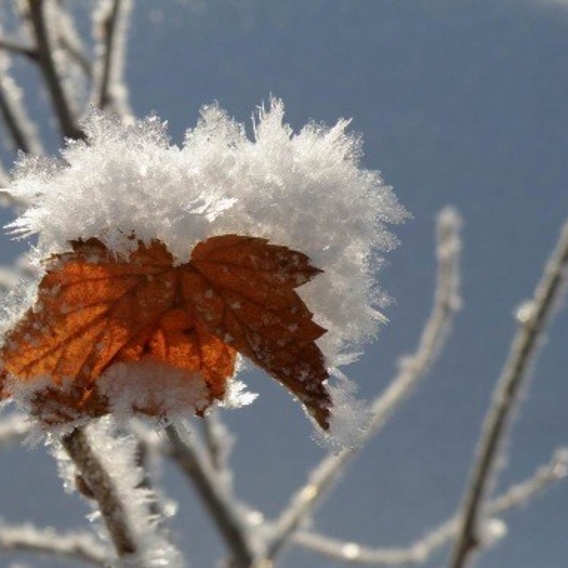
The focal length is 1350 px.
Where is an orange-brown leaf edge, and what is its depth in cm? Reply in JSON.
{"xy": [166, 321], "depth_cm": 21.5}
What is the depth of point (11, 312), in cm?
21.0
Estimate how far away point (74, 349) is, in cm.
21.2
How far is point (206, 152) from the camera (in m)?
0.205
